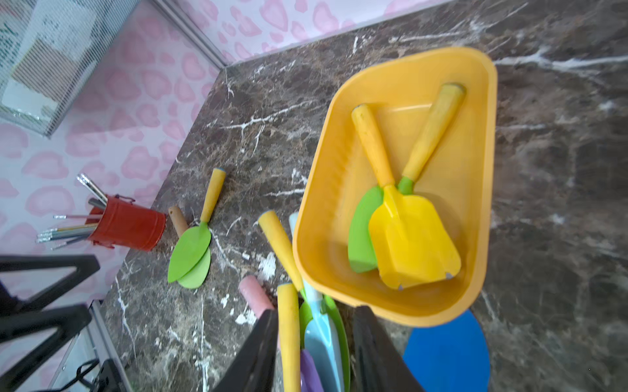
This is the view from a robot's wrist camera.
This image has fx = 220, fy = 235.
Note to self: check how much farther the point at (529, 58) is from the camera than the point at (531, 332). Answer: approx. 0.069 meters
